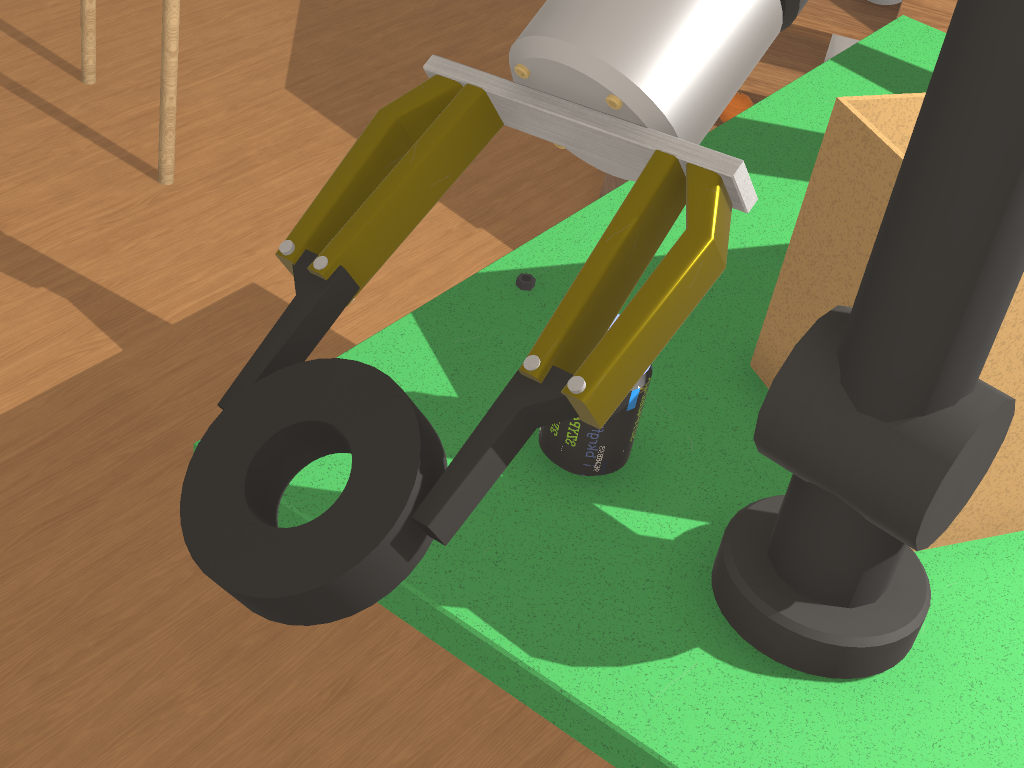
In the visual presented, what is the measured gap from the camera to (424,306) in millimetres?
1127

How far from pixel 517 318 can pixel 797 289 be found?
20.4 centimetres

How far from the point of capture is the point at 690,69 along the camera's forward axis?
1.420 feet

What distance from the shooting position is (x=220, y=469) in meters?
0.42

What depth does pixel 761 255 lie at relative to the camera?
125.9cm

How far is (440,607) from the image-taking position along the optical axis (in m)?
0.90

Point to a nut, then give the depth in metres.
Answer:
(525, 282), 1.160 metres

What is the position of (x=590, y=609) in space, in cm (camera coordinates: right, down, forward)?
(4.6, 13.3, 91.3)

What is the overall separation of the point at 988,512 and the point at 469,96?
0.65 metres

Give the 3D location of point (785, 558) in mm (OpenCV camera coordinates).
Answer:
(159, 101, 901)

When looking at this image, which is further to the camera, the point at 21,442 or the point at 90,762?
the point at 21,442

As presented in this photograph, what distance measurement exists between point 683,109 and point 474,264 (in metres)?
2.28

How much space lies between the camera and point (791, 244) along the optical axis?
1.07m

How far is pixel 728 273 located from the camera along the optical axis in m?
1.23

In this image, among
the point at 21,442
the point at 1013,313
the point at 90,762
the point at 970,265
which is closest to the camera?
the point at 970,265

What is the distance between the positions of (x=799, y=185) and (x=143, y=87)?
1949 millimetres

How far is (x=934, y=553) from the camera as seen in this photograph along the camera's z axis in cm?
100.3

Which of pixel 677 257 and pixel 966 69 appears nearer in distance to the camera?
pixel 677 257
